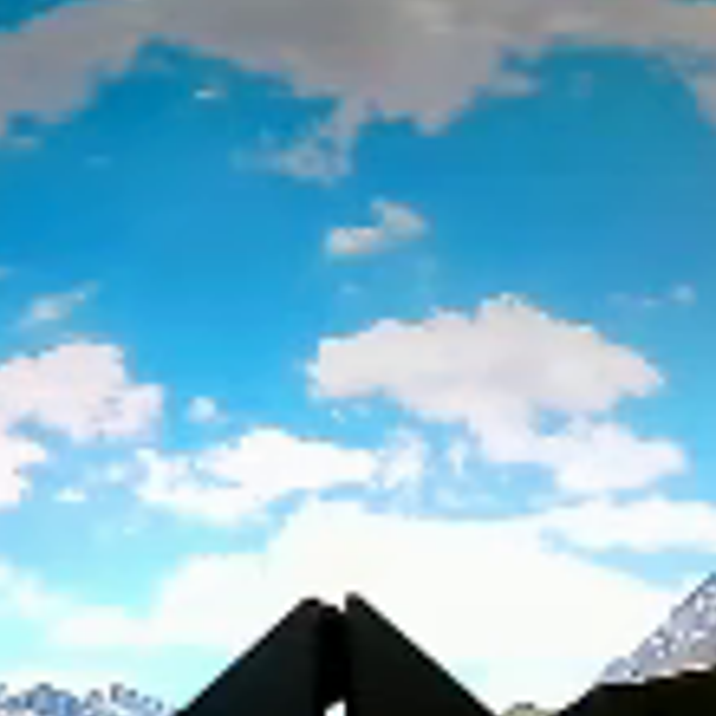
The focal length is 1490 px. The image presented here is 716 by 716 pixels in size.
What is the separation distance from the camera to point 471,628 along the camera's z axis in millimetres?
710

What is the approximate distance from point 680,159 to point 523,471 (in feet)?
0.79

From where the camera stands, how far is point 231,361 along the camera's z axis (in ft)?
2.57

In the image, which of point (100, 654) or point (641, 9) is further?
point (641, 9)

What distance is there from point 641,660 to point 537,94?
364 mm

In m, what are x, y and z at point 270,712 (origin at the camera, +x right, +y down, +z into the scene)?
(-0.008, 0.031, 0.130)

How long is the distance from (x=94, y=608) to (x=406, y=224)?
0.937 ft

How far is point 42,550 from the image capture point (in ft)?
2.34

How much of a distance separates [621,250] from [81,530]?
0.34 meters

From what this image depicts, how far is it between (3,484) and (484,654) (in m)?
0.25

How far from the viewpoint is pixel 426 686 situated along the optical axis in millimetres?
138

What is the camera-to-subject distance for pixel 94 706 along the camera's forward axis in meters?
0.67

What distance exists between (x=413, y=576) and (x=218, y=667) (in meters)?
0.11

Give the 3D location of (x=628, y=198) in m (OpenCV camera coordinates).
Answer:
(0.155, -0.091, 0.868)

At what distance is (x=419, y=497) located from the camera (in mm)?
747

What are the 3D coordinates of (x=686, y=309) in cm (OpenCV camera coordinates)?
(18.0, -2.6, 82.7)

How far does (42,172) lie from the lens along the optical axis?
0.84m

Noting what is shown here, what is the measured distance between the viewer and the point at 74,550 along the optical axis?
28.16 inches

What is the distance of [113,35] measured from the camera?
90.6 centimetres
